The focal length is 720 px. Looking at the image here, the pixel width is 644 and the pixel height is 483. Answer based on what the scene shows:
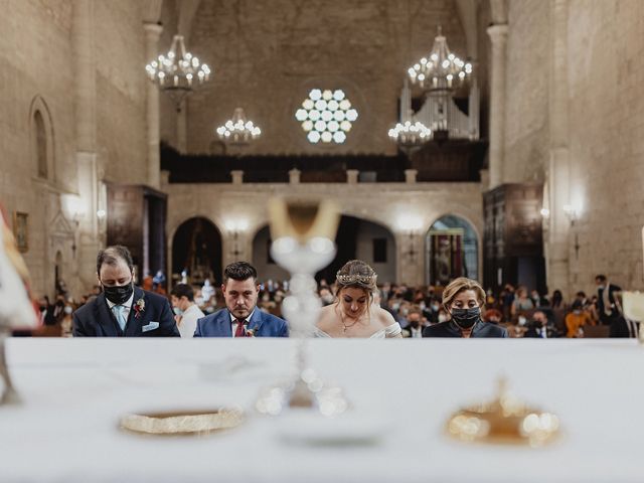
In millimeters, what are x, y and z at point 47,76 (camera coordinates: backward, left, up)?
(-15695, 5981, 3588)

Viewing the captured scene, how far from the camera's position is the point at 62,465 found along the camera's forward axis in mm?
1208

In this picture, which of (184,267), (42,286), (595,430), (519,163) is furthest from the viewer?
(184,267)

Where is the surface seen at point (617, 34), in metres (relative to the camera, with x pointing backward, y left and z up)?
(-13.25, -5.44, 3.81)

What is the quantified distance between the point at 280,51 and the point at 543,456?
96.6ft

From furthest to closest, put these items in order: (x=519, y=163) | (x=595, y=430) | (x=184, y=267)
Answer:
(x=184, y=267)
(x=519, y=163)
(x=595, y=430)

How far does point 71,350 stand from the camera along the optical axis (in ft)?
8.02

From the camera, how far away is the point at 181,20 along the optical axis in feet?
92.1

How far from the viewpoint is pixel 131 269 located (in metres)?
3.77

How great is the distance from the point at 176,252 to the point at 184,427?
977 inches

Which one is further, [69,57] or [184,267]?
[184,267]

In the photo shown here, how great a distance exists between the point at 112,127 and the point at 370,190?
29.1 ft

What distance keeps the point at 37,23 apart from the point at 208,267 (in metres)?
12.6

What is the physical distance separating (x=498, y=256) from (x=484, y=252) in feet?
9.05

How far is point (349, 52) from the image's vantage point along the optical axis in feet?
97.0

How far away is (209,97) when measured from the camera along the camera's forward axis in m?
29.1

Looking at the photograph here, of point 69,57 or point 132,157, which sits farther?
point 132,157

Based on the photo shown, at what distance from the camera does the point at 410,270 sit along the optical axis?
2450 centimetres

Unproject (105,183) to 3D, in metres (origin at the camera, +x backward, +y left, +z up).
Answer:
(-18.77, 5.65, 1.51)

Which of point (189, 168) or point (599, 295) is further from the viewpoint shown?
point (189, 168)

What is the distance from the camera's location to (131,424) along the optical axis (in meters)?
1.41

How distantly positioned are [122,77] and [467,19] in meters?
14.1

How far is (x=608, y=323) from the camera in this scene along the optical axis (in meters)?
11.3
